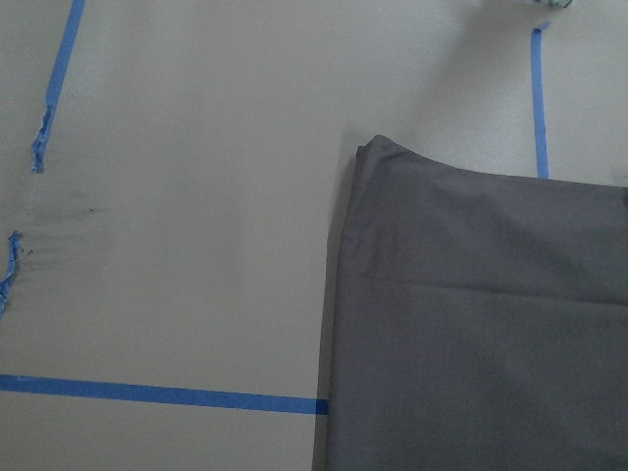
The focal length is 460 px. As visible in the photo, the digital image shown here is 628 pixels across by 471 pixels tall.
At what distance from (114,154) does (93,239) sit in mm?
67

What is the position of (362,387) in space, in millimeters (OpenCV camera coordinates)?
(33, 104, 318)

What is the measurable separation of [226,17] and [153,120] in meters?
0.113

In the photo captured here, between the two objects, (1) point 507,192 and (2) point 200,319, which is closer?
(2) point 200,319

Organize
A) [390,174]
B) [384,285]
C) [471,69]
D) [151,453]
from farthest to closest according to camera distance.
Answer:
1. [471,69]
2. [390,174]
3. [384,285]
4. [151,453]

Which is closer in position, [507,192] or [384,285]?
[384,285]

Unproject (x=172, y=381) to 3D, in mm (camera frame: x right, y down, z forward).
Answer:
(-95, 96, 305)

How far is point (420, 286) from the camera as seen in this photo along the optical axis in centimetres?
34.6

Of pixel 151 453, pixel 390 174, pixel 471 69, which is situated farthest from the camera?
pixel 471 69

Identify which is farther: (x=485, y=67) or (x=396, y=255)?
(x=485, y=67)

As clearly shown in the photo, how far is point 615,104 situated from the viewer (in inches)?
16.36

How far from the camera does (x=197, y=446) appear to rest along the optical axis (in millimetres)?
297

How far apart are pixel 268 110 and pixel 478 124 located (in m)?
0.179

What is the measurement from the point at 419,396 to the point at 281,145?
0.215m

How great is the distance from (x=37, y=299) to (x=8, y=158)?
0.355 feet

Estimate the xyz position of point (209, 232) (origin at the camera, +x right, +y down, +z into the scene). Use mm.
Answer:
(-77, -5, 336)

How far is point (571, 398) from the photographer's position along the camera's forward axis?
33.3 centimetres

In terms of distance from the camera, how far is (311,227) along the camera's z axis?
1.140 ft

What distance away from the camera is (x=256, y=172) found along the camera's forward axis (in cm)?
35.4

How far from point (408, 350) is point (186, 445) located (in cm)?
16.4

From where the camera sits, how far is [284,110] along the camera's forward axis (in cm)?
37.1

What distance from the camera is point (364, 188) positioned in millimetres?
356

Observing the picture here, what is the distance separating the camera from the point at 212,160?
351 mm
